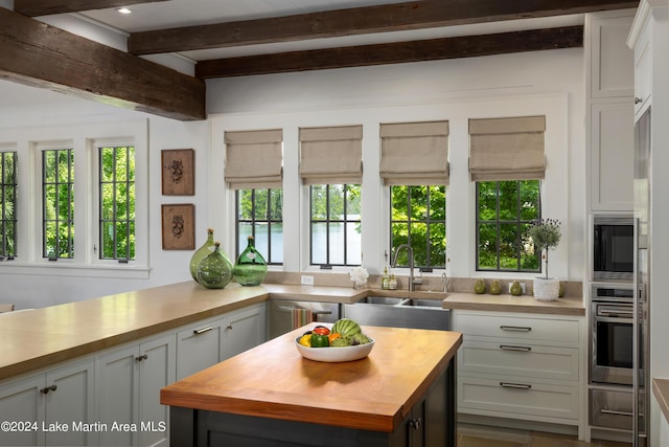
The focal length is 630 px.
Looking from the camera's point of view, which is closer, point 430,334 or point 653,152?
point 653,152

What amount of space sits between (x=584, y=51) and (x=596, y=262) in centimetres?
139

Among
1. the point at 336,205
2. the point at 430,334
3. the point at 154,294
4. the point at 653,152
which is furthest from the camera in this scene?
the point at 336,205

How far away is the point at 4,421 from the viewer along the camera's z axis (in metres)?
2.43

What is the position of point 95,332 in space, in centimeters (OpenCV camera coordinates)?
(-117, 53, 307)

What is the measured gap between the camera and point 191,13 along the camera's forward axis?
4.24 meters

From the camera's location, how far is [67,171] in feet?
20.7

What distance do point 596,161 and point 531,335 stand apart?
4.04 ft

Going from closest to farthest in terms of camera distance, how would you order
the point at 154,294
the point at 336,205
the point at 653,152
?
1. the point at 653,152
2. the point at 154,294
3. the point at 336,205

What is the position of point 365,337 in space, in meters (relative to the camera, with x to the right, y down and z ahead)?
(0.13, 0.49, 2.71)

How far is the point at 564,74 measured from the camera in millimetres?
4617

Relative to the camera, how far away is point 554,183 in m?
4.62

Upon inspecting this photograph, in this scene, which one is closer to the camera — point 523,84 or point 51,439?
point 51,439

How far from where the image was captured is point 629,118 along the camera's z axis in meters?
3.99

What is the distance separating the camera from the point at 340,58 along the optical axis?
5.11 metres

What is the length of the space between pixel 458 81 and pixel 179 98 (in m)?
2.28

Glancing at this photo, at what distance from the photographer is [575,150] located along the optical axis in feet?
15.0

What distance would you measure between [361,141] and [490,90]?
110 centimetres

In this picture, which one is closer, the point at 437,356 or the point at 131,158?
the point at 437,356

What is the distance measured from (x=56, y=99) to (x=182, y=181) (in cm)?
162

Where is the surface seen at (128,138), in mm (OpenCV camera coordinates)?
(-1965, -806, 5980)

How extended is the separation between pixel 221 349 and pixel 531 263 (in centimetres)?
246

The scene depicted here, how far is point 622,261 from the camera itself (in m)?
4.00
